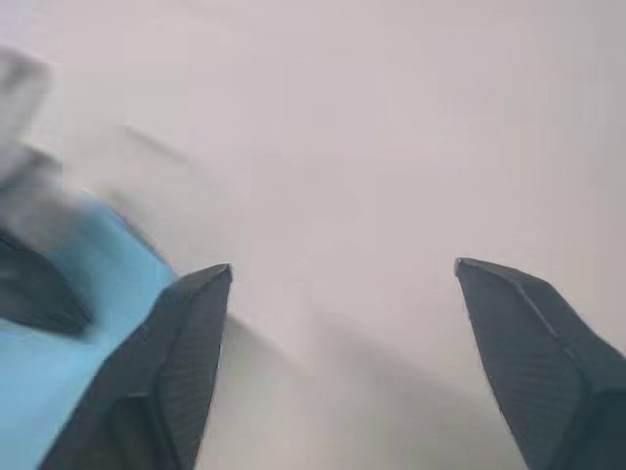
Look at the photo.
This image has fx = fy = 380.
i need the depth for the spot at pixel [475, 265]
90 millimetres
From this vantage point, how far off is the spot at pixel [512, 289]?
74 millimetres
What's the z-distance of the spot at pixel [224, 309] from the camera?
92 millimetres
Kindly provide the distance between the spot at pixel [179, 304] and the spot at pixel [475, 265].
66 millimetres
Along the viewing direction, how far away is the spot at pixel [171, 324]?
66 millimetres
